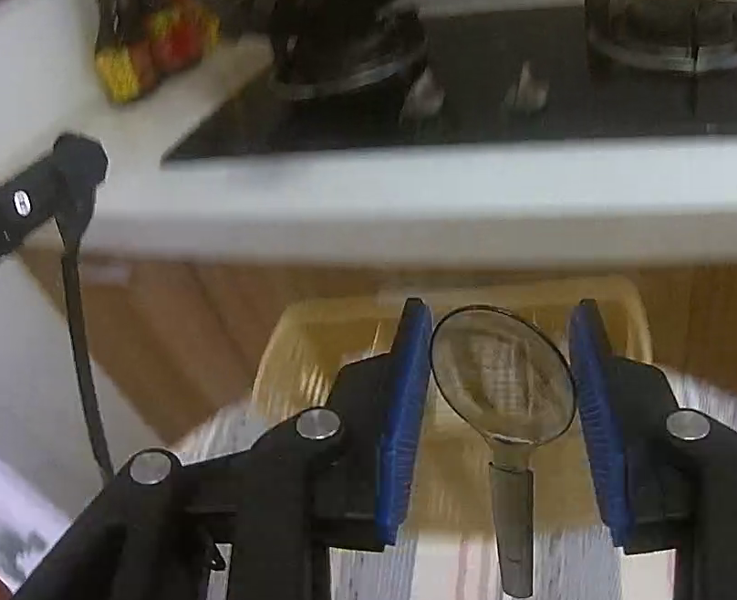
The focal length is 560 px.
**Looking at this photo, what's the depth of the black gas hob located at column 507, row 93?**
About 50.6 centimeters.

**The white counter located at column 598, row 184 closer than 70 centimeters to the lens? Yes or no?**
Yes.

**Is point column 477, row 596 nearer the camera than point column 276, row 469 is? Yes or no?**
No.

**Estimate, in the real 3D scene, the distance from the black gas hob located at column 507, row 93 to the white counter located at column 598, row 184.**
About 18.3 centimeters.

